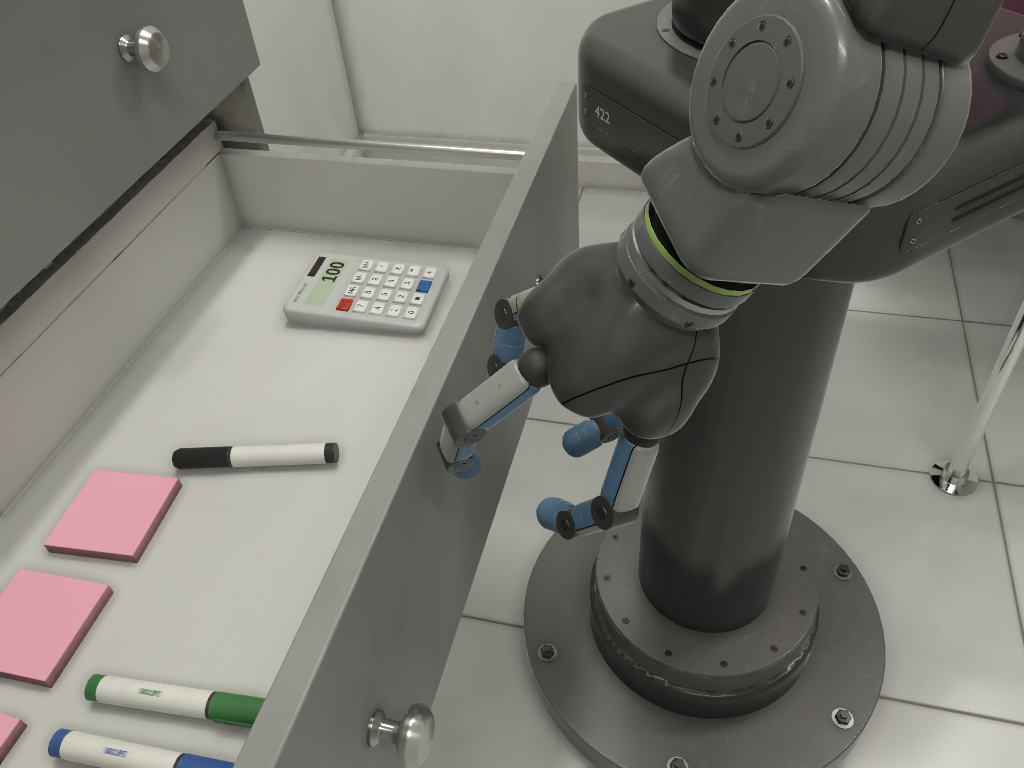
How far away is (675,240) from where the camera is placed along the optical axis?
0.33m

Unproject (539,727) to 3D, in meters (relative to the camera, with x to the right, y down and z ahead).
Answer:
(0.036, 0.447, 1.100)

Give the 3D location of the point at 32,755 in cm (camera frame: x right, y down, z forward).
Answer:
(-30.5, 23.6, 53.7)

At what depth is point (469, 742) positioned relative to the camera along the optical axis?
109.2 cm

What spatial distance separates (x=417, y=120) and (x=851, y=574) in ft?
4.73

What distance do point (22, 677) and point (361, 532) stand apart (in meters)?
0.31

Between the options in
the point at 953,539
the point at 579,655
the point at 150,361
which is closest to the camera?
the point at 150,361

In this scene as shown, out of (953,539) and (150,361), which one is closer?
(150,361)

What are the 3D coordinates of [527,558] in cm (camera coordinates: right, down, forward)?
(2.4, 26.6, 128.9)

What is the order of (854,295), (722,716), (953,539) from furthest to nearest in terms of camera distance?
(854,295), (953,539), (722,716)

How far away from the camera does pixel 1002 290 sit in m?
1.67

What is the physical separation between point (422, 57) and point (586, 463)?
42.32 inches

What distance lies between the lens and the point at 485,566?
50.55 inches

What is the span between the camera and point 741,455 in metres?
0.80

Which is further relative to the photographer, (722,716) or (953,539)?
(953,539)

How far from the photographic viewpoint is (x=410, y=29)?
1.90 meters

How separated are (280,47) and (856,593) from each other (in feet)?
4.80

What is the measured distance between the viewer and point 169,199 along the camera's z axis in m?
0.84

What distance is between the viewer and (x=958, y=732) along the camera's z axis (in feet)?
3.48

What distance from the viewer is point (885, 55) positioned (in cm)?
26.9

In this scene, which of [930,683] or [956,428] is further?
[956,428]

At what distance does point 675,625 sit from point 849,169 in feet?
2.77

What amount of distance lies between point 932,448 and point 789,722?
58.8 cm
